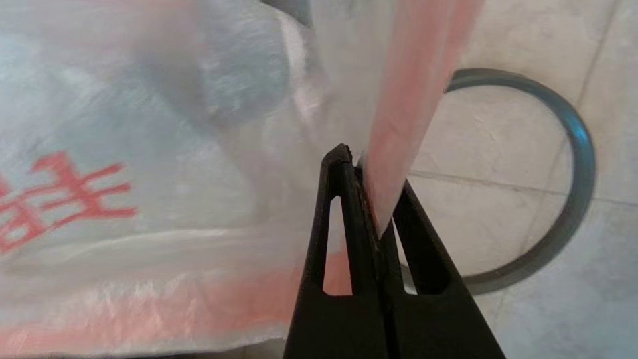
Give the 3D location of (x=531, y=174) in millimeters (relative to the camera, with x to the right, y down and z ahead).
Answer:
(226, -5, 453)

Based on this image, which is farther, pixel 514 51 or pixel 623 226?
pixel 623 226

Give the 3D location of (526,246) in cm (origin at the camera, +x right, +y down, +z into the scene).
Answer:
(23.8, 7.7, 48.9)

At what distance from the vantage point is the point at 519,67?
40.5 centimetres

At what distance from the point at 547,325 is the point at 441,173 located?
25.7cm

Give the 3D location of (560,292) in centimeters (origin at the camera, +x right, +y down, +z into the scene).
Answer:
(29.1, 13.6, 51.1)

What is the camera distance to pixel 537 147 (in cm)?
44.0

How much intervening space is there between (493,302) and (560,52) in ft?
0.962

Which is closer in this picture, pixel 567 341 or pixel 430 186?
pixel 430 186

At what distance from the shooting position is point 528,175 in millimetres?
453

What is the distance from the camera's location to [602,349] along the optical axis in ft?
1.797

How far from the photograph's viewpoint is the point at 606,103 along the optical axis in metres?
0.421

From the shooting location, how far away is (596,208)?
1.536ft

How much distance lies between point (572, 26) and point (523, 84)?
0.214 ft

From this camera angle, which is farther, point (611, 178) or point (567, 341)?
point (567, 341)

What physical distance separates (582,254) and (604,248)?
0.026 meters

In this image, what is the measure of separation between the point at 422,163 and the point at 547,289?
23.0cm

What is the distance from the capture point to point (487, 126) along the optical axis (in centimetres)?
43.1

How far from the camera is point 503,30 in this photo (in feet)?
1.283

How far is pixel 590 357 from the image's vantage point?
0.552 meters

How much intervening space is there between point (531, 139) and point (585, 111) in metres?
0.057
